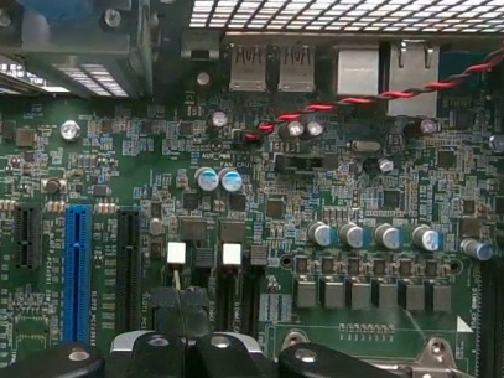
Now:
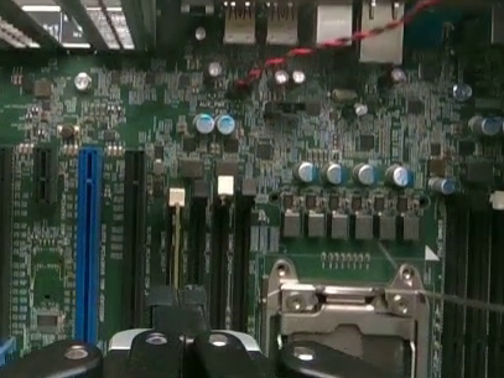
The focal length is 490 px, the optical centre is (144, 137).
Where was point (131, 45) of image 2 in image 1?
[124, 94]
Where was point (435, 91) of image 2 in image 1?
[468, 141]
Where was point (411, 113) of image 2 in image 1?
[442, 166]
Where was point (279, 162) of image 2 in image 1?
[291, 222]
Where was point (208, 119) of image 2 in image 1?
[212, 175]
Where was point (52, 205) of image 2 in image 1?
[36, 269]
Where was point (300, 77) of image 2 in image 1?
[316, 129]
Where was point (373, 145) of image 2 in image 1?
[398, 202]
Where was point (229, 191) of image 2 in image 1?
[236, 259]
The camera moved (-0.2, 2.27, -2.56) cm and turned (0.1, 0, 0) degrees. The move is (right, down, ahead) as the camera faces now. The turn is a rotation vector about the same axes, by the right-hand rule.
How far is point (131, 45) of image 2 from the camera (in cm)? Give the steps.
Same point in image 1: (124, 94)
Lens distortion: small
Corrected for the turn = (124, 94) rotated by (-0.1, 0, 0) degrees = (124, 95)
Parallax in y = 95 - 45 = 50 px
Pixels from centre = 95 - 137 = -42 px
Depth = (focal length · move down - pixels from centre · move ahead) / parallax = (490 · 2.27 - (-42) · (-2.56)) / 50 = (1112.3 - 107.52) / 50 = 1004.78 / 50 = 20.1 cm
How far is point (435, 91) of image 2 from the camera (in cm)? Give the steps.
Same point in image 1: (468, 141)
Lens distortion: small
Corrected for the turn = (468, 141) rotated by (-0.1, 0, 0) degrees = (468, 142)
Parallax in y = 142 - 91 = 51 px
Pixels from centre = 142 - 137 = 5 px
Depth = (focal length · move down - pixels from centre · move ahead) / parallax = (490 · 2.27 - 5 · (-2.56)) / 51 = (1112.3 - (-12.8)) / 51 = 1125.1 / 51 = 22.1 cm
